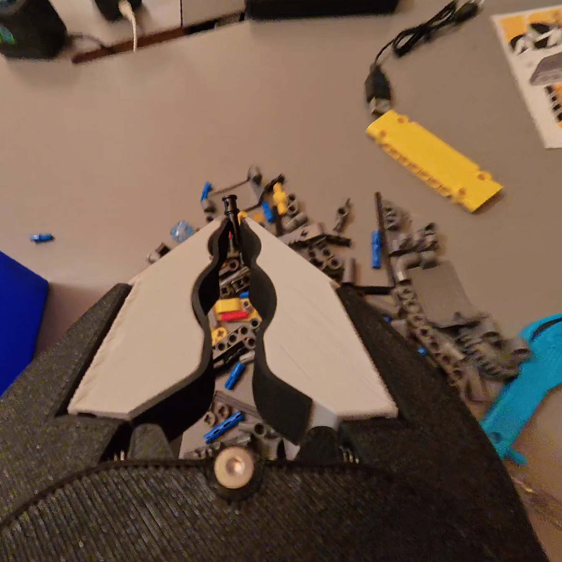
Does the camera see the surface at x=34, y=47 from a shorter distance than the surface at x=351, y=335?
no

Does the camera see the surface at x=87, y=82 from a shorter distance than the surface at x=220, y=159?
no

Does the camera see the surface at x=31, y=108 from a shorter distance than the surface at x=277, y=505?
no

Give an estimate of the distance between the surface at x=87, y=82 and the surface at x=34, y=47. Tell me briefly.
They're about 7.4 cm apart.

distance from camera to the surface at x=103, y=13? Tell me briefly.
Maybe 30.5 cm.

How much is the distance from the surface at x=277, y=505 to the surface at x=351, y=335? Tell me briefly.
Around 4.3 cm.

